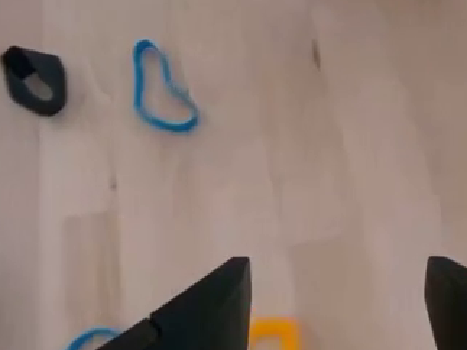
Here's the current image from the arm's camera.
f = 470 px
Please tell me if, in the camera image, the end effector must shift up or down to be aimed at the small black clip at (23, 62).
In my own camera frame, to point at the small black clip at (23, 62) I have to go up.
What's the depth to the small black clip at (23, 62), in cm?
Measured from the camera, the small black clip at (23, 62) is 30.0 centimeters away.
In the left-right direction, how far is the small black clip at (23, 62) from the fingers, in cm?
The lateral shift required before the jaws line up with the small black clip at (23, 62) is 18.9 centimeters left.
